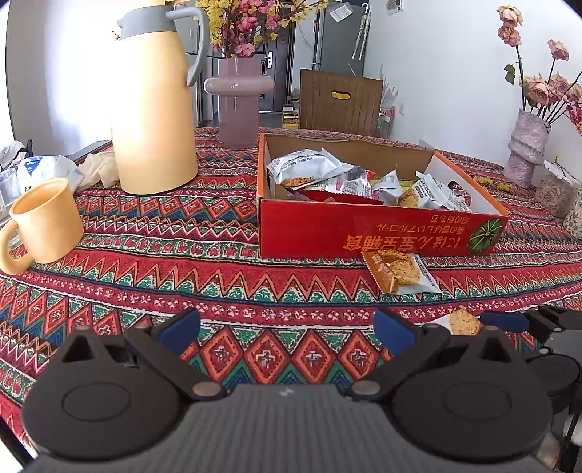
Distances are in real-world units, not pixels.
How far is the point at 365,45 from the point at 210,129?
2.738 m

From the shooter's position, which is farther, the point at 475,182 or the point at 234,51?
the point at 234,51

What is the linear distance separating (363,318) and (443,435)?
0.195m

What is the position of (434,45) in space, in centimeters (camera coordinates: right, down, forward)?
(90.5, -121.1, 115.2)

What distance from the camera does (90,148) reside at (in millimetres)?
525

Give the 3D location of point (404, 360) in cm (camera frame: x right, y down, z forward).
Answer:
(3.5, 3.5, 7.0)

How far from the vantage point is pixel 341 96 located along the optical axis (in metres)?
1.125

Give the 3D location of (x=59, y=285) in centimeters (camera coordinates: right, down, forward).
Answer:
(-25.1, 4.7, 21.8)

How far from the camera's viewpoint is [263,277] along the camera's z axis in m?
0.260

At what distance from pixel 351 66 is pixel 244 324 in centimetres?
318.7

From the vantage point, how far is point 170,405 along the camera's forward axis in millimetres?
49

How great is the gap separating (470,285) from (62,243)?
49.2 cm

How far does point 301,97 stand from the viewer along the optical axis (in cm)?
112.9

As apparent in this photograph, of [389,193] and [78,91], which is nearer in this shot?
[389,193]

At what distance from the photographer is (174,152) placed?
36.3 cm

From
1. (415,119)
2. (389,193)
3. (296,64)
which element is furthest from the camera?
(296,64)

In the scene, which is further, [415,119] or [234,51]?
[415,119]

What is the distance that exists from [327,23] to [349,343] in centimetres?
322.2

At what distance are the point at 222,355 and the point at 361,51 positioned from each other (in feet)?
10.685

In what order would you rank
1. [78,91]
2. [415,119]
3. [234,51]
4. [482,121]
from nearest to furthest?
1. [234,51]
2. [482,121]
3. [415,119]
4. [78,91]

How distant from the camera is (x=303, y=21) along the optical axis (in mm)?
3321

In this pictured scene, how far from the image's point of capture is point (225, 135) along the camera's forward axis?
1.783ft

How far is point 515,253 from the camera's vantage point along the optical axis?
0.321m
